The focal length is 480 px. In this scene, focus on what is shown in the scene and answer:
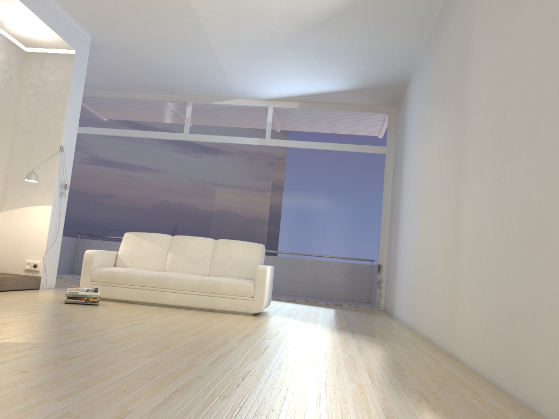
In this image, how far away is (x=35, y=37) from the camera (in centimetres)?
631

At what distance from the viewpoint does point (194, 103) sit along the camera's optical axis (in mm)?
9133

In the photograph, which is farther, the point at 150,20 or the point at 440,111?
the point at 150,20

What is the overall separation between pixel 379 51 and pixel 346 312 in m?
3.69

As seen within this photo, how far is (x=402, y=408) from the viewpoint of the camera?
2.14 meters

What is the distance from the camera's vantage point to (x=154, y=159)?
1377 centimetres

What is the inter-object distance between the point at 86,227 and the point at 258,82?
7.02 metres

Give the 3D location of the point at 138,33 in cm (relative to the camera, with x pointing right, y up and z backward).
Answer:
(-194, 243, -668)

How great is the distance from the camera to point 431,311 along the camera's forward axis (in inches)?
182

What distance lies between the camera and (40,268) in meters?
6.25

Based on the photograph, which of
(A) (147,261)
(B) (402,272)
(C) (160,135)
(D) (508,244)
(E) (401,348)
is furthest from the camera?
(C) (160,135)

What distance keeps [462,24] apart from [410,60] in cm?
247

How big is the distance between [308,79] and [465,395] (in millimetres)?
6090

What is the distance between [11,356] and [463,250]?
307 cm

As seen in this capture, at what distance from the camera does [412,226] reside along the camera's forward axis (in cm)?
607

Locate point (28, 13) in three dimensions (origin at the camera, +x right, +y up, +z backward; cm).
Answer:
(-294, 230, -567)

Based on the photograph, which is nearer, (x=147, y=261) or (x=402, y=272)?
(x=147, y=261)

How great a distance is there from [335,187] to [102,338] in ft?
19.8

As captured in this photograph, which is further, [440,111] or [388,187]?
[388,187]

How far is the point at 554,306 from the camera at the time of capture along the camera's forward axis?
2.19 meters

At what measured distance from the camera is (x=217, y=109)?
945cm

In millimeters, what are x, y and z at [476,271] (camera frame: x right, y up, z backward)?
(1362, -426, -3347)

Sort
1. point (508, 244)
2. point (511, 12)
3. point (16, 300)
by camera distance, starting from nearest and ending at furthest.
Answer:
1. point (508, 244)
2. point (511, 12)
3. point (16, 300)
